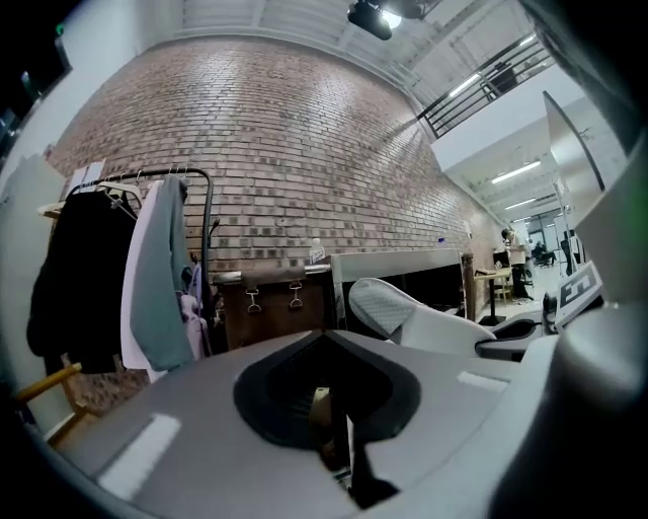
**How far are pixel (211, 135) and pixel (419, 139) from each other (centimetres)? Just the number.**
303.9

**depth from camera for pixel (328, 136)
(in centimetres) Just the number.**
112.2

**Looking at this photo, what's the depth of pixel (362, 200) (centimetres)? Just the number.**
113.2

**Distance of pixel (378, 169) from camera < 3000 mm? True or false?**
True

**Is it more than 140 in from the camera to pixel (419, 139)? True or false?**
False

